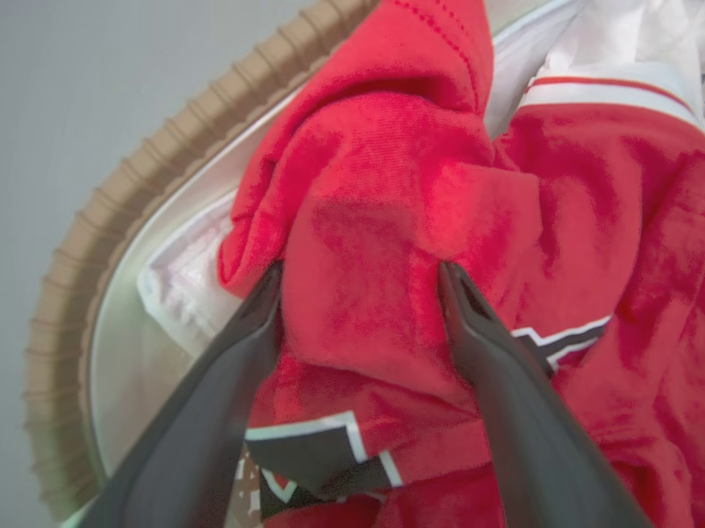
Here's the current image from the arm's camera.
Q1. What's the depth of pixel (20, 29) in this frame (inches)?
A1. 9.6 inches.

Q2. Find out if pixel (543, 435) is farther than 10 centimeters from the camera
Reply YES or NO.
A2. NO.

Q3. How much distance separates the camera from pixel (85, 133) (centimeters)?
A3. 23.7 centimeters.

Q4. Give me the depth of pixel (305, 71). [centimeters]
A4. 11.6 centimeters.

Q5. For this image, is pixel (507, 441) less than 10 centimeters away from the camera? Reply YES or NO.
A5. YES.

